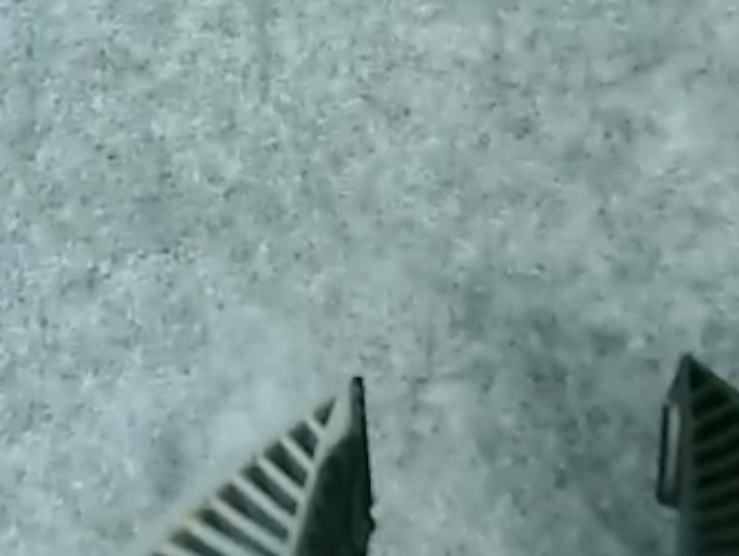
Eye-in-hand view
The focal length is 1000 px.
Prompt: Point (124, 217) is how far from the camera? In meters, please. Format: JSON
Response: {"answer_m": 0.178}

Prompt: From the viewpoint of this shot, is point (667, 340) under 0.1 m away? Format: JSON
Response: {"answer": false}

Prompt: Would you say point (219, 407) sits under 0.1 m away from the camera? Format: JSON
Response: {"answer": false}

